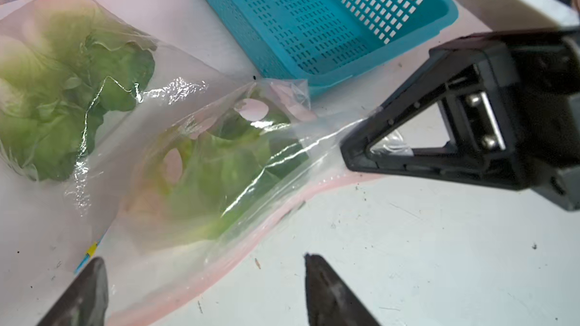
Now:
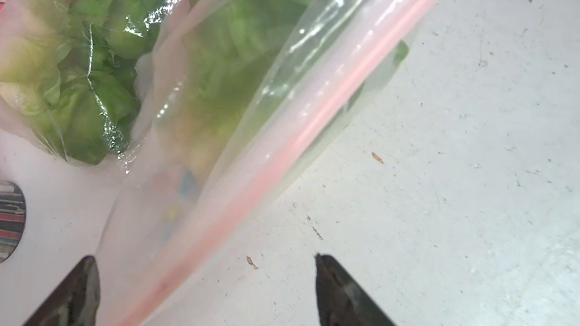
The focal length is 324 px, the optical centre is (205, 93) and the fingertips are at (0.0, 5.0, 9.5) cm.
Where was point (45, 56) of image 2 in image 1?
[45, 74]
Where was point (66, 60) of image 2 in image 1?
[70, 90]
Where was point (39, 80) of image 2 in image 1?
[34, 91]
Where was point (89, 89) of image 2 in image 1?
[69, 117]
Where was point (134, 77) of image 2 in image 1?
[100, 123]
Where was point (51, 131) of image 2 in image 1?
[21, 136]
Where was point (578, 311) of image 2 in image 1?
out of view
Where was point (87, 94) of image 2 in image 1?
[64, 120]
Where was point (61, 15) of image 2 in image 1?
[79, 54]
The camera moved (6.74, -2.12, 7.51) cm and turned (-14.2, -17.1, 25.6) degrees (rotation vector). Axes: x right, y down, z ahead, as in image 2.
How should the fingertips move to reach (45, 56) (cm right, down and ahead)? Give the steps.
Match in image 1: (45, 74)
Lens distortion: small
Corrected for the turn = (45, 74) rotated by (14.2, 17.1, -25.6) degrees = (138, 45)
Disparity in x = 138 − 45 = 93 px
Pixels from centre = 138 − 205 = -67 px
Depth = (focal length × move right − pixels from centre × move ahead) ÷ disparity = (324 × 6.74 − (-67) × 7.51) ÷ 93 = (2183.76 − (-503.17)) ÷ 93 = 2686.93 ÷ 93 = 28.9 cm
Right of the camera ≈ -14.3 cm
Down from the camera ≈ -3.1 cm
Offset = (right, down, depth) − fingertips = (-14.3, -3.1, 28.9) − (0.0, 5.0, 9.5) = (-14.3, -8.1, 19.4) cm
Would closing now pinch that exact spot? no
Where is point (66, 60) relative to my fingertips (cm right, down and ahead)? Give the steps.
Match in image 1: (70, 90)
Lens distortion: small
Corrected for the turn = (70, 90) rotated by (14.2, 17.1, -25.6) degrees = (164, 49)
Disparity in x = 164 − 66 = 98 px
Pixels from centre = 164 − 205 = -41 px
Depth = (focal length × move right − pixels from centre × move ahead) ÷ disparity = (324 × 6.74 − (-41) × 7.51) ÷ 98 = (2183.76 − (-307.91)) ÷ 98 = 2491.67 ÷ 98 = 25.4 cm
Right of the camera ≈ -10.9 cm
Down from the camera ≈ -2.4 cm
Offset = (right, down, depth) − fingertips = (-10.9, -2.4, 25.4) − (0.0, 5.0, 9.5) = (-10.9, -7.4, 15.9) cm
Would closing now pinch that exact spot? no
